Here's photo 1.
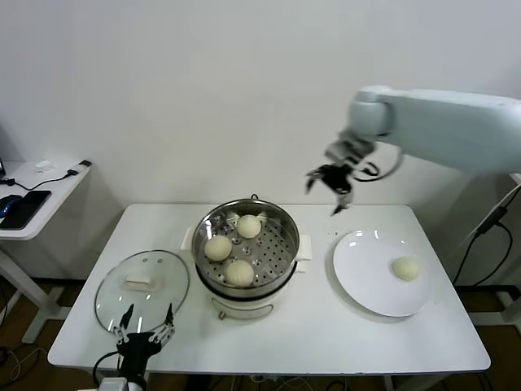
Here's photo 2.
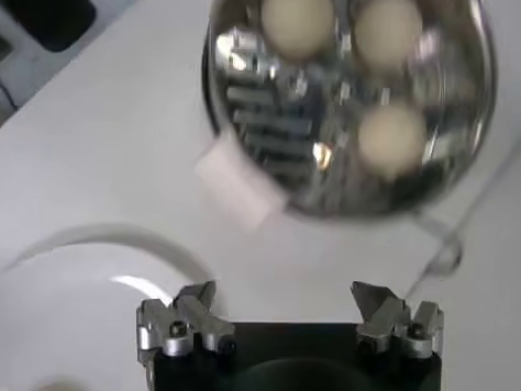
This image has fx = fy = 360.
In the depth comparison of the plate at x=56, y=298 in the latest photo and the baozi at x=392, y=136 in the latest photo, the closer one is the baozi.
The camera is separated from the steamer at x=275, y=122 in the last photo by 383 millimetres.
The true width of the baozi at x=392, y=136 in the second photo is 69 millimetres.
